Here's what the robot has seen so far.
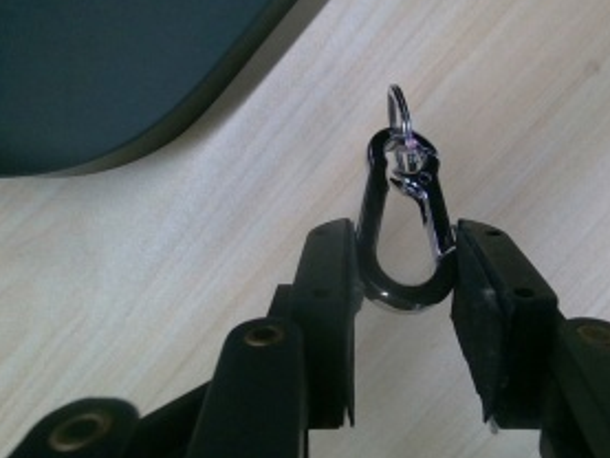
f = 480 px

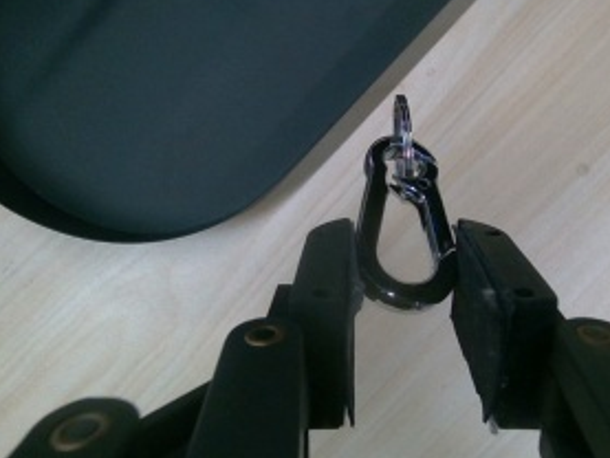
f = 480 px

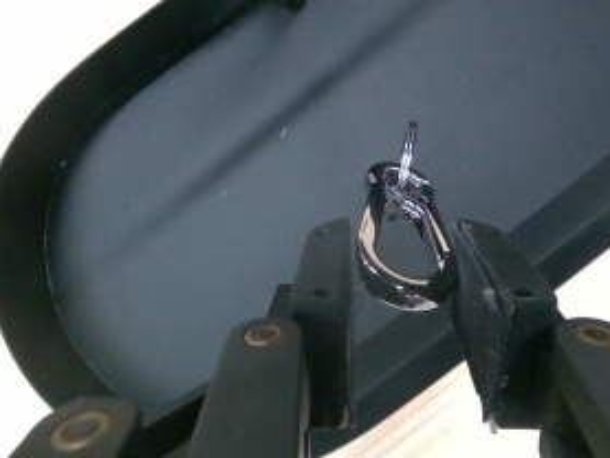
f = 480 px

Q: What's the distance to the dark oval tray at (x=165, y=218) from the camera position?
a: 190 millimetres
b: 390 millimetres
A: a: 190 millimetres
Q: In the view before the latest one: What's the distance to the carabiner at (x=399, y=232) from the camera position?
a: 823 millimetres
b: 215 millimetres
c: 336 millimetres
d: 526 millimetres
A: b: 215 millimetres
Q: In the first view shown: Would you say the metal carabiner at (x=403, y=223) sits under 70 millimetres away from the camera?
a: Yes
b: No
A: b: No
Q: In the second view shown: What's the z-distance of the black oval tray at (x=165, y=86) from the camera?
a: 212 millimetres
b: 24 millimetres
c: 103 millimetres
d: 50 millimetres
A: a: 212 millimetres
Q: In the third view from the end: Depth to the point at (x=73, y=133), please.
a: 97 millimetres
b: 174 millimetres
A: b: 174 millimetres
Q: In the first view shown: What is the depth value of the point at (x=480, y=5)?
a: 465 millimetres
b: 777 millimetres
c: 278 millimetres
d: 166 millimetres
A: d: 166 millimetres
